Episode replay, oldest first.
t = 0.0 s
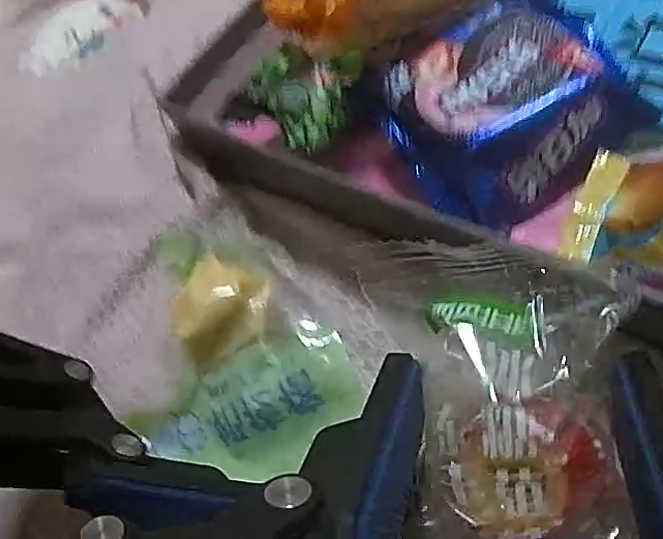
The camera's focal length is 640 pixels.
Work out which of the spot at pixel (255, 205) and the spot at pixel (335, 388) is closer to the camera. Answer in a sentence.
Looking at the spot at pixel (255, 205) and the spot at pixel (335, 388), what sits nearer the lens is the spot at pixel (335, 388).

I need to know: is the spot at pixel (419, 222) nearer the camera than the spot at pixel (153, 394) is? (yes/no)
Yes

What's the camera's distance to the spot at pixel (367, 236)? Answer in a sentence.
The z-distance from the camera to the spot at pixel (367, 236) is 177mm.

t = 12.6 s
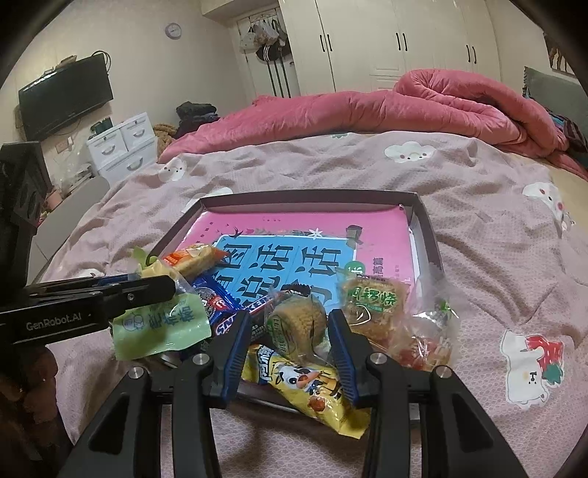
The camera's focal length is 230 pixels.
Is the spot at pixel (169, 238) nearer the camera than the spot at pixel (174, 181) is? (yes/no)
Yes

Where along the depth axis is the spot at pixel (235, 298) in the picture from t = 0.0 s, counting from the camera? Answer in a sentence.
The spot at pixel (235, 298) in the picture from t = 0.0 s has a depth from the camera of 170mm.

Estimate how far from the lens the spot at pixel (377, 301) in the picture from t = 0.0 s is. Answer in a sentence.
The depth at the spot at pixel (377, 301) in the picture from t = 0.0 s is 170mm.

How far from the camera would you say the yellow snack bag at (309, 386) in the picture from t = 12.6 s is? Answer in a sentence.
Relative to the camera, the yellow snack bag at (309, 386) in the picture from t = 12.6 s sits at a depth of 98mm.

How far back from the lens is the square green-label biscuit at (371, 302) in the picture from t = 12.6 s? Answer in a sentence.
Judging by eye, the square green-label biscuit at (371, 302) in the picture from t = 12.6 s is 141mm from the camera.

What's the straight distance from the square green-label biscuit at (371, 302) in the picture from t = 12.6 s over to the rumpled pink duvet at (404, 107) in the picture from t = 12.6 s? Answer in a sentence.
The segment joining the square green-label biscuit at (371, 302) in the picture from t = 12.6 s and the rumpled pink duvet at (404, 107) in the picture from t = 12.6 s has a length of 625mm.

